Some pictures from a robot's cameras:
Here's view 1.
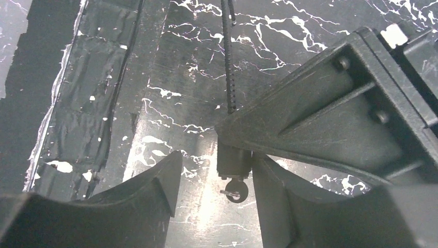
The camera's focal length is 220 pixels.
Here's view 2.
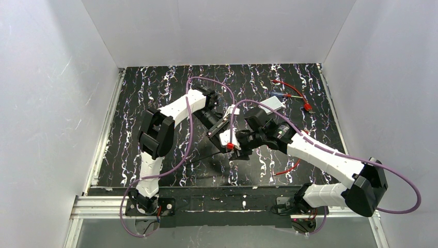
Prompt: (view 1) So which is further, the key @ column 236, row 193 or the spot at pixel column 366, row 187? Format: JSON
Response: {"value": "spot at pixel column 366, row 187"}

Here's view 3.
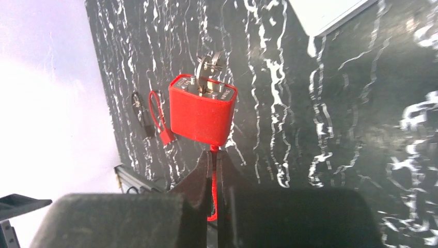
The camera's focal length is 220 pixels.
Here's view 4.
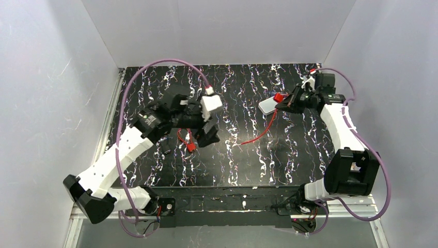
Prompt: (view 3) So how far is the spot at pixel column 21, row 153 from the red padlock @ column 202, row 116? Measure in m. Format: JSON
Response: {"value_m": 0.862}

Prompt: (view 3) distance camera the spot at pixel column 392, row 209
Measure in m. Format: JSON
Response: {"value_m": 0.246}

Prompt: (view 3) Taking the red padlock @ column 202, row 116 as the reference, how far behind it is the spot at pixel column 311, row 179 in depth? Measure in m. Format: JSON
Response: {"value_m": 0.192}

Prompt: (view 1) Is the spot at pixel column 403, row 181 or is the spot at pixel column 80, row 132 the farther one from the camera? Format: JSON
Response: {"value": "spot at pixel column 80, row 132"}

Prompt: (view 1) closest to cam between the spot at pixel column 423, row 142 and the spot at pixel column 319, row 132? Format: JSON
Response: {"value": "spot at pixel column 423, row 142"}

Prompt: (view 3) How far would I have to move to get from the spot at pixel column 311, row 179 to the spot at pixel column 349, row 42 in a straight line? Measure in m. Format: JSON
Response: {"value_m": 0.178}

